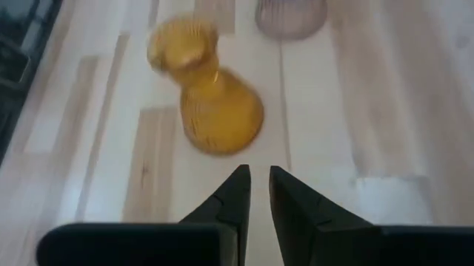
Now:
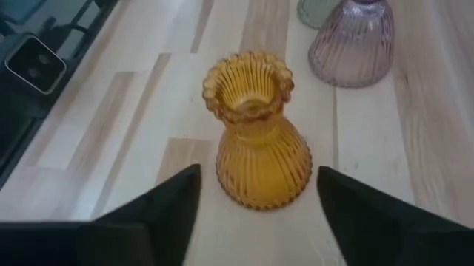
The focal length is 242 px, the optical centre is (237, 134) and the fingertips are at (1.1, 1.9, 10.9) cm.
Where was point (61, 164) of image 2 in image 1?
[46, 148]
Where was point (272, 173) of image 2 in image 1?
[227, 121]
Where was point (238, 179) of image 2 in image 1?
[199, 130]
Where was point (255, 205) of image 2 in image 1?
[219, 150]
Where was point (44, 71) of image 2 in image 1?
[10, 65]
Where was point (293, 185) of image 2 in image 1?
[247, 130]
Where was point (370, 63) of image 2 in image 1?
[309, 14]
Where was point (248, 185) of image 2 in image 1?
[209, 134]
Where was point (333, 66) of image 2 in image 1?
[278, 23]
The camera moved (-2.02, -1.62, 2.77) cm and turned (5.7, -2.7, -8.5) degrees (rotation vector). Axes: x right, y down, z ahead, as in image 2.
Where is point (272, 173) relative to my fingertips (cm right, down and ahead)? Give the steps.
In image 1: (227, 121)
Lens distortion: small
Without the rotation = (227, 121) rotated by (-5.7, 2.7, 8.5) degrees = (239, 145)
Parallax in x = 239 - 272 = -33 px
Pixels from centre = 239 - 237 = 2 px
Depth = (focal length * move right - pixels from centre * move ahead) / parallax = (242 * (-2.02) - 2 * 2.77) / (-33) = (-488.84 - 5.54) / (-33) = -494.38 / (-33) = 15.0 cm
Right of the camera = (x - centre x) * depth / focal length = (272 - 237) * 15.0 / 242 = 2.2 cm
Down from the camera = (y - centre y) * depth / focal length = (173 - 134) * 15.0 / 242 = 2.4 cm
Offset = (right, down, depth) - fingertips = (2.2, 2.4, 15.0) - (1.1, 1.9, 10.9) = (1.1, 0.5, 4.1) cm
Between the fingers? no
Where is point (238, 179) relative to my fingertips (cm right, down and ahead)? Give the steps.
In image 1: (199, 130)
Lens distortion: small
Without the rotation = (199, 130) rotated by (-5.7, 2.7, 8.5) degrees = (210, 149)
Parallax in y = 149 - 179 = -30 px
Pixels from centre = 149 - 134 = 15 px
Depth = (focal length * move down - pixels from centre * move ahead) / parallax = (242 * (-1.62) - 15 * 2.77) / (-30) = (-392.04 - 41.55) / (-30) = -433.59 / (-30) = 14.5 cm
Right of the camera = (x - centre x) * depth / focal length = (238 - 237) * 14.5 / 242 = 0.1 cm
Down from the camera = (y - centre y) * depth / focal length = (179 - 134) * 14.5 / 242 = 2.7 cm
Offset = (right, down, depth) - fingertips = (0.1, 2.7, 14.5) - (1.1, 1.9, 10.9) = (-1.0, 0.8, 3.6) cm
Between the fingers? no
